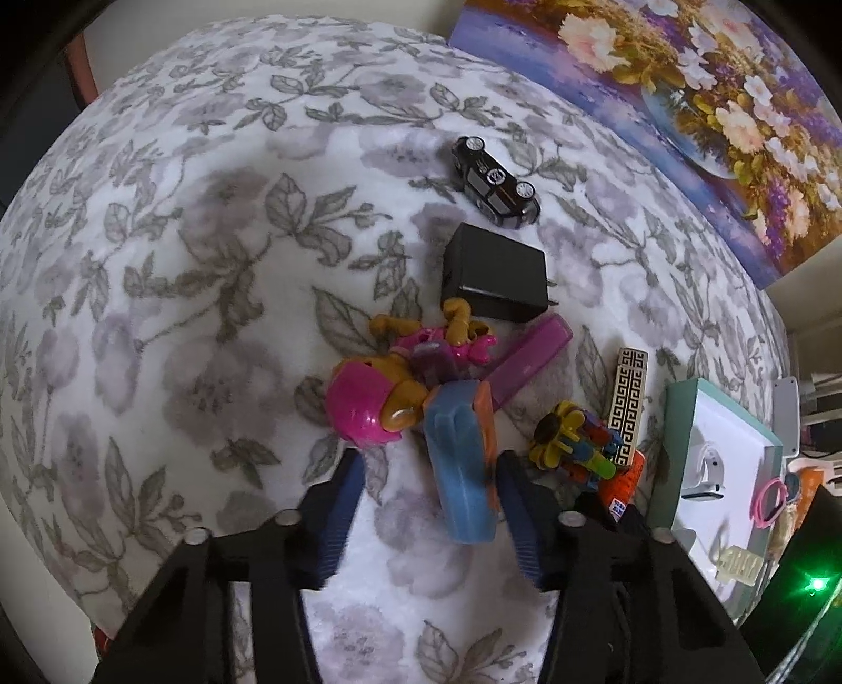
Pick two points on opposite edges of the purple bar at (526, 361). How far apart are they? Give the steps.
Physical size ≈ 2.0 cm
Endpoints: (511, 345), (537, 372)
Size in the image = √((537 - 511)² + (372 - 345)²) = 37 px
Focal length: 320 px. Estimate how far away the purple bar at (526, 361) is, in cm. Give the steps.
Depth = focal length · physical size / size in the image = 320 · 2.0 / 37 = 17.3 cm
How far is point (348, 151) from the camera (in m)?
0.18
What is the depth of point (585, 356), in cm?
18.4
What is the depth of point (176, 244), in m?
0.14
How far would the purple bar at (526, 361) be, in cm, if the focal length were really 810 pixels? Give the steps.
Depth = focal length · physical size / size in the image = 810 · 2.0 / 37 = 43.8 cm
